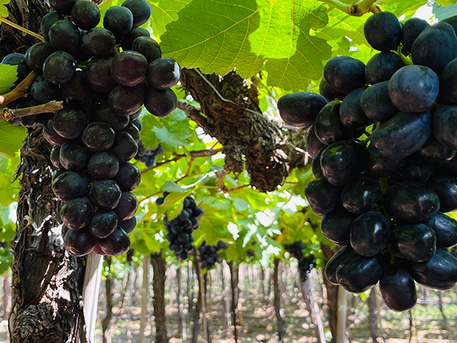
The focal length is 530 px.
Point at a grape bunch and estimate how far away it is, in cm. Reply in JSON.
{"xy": [400, 151], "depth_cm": 36.3}
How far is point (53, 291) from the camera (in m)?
0.660
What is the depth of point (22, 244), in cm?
67.4
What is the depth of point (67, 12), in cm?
47.0
